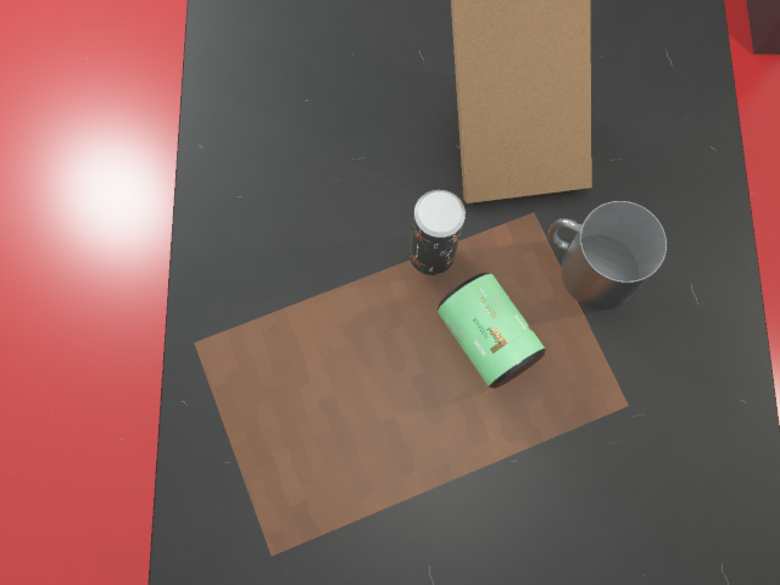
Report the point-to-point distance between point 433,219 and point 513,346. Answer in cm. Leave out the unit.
15.9
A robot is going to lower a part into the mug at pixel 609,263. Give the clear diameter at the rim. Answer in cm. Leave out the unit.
9.0
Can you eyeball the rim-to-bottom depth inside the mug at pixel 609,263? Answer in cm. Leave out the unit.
10.2
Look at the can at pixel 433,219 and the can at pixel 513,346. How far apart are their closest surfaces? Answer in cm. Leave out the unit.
3.6
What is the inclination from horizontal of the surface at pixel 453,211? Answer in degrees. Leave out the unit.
1
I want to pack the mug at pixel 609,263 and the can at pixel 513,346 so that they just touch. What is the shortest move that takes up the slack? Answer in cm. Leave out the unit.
7.5
